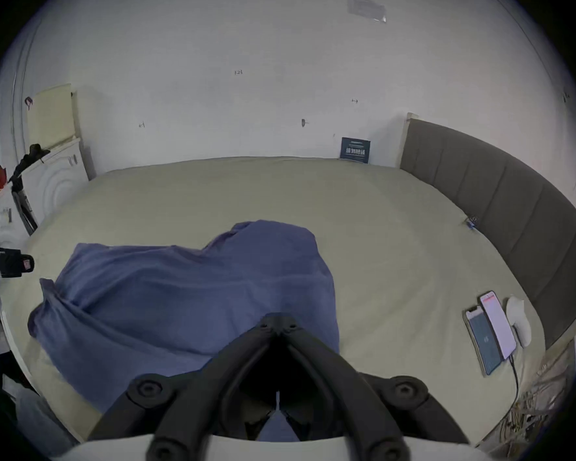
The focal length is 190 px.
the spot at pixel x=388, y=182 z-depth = 66 cm
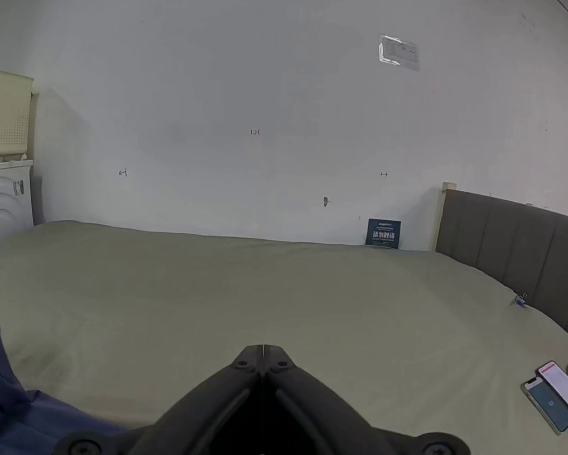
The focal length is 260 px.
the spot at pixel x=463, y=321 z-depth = 49 cm
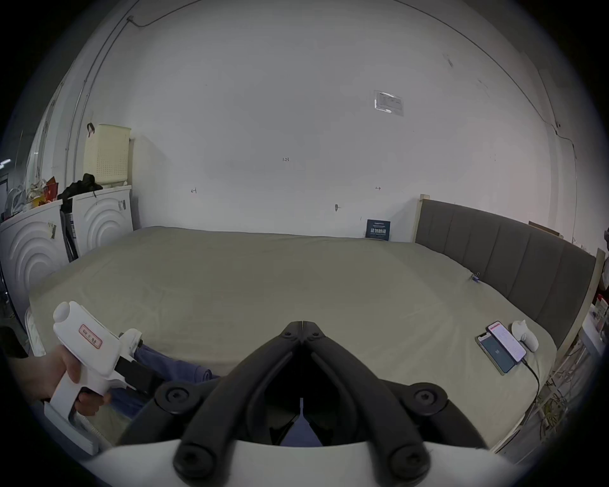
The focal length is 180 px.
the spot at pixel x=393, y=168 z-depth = 104 cm
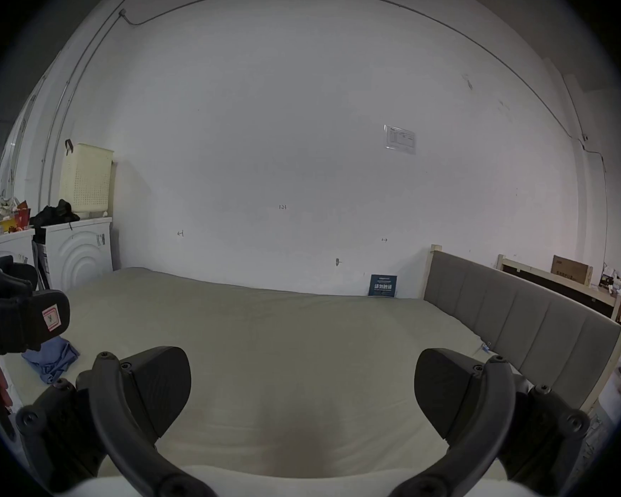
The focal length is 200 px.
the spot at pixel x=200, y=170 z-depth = 103 cm
